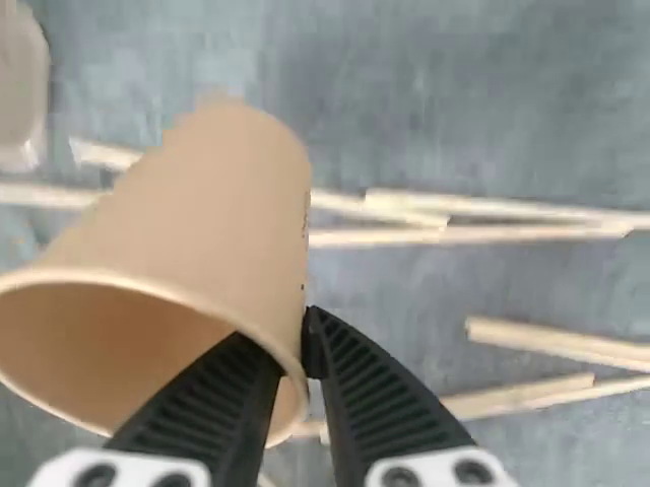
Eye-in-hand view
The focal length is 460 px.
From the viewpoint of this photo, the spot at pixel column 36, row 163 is 0.251 m away.
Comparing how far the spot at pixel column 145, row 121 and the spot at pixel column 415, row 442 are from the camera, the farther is the spot at pixel column 145, row 121.
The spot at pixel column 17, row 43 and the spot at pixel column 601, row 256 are 0.327 m apart.
